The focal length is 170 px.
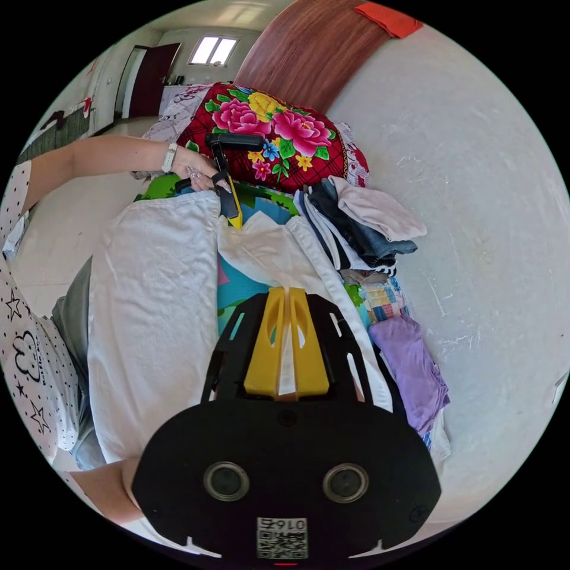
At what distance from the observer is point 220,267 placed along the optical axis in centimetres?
33.2

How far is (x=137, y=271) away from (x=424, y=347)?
2.830 ft

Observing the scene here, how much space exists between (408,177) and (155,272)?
0.966m

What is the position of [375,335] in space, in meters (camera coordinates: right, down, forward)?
(0.251, 0.126, 0.423)

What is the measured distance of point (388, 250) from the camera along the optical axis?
38.3cm

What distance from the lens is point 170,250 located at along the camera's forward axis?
30.2 cm

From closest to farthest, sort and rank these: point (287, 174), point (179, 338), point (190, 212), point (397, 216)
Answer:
point (179, 338) < point (190, 212) < point (397, 216) < point (287, 174)

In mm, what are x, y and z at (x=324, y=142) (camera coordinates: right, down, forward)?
(159, -621, 532)

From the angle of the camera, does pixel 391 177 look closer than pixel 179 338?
No

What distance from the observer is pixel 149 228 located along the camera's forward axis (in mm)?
297

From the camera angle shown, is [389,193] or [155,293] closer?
[155,293]

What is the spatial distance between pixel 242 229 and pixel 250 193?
0.673 feet

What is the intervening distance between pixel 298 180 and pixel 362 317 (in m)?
0.538

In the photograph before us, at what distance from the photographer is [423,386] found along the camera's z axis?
13.53 inches

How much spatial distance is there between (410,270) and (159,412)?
0.896m

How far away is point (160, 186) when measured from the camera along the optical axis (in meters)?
0.356

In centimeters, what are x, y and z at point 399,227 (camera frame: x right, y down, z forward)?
(31.8, -17.8, 39.0)

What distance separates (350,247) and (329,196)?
179mm

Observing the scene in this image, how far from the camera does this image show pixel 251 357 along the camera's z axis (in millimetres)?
71

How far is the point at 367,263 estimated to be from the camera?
1.483ft

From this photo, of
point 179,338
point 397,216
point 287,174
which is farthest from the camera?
point 287,174

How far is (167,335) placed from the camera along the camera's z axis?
23.6 cm

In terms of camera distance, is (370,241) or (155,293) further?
(370,241)
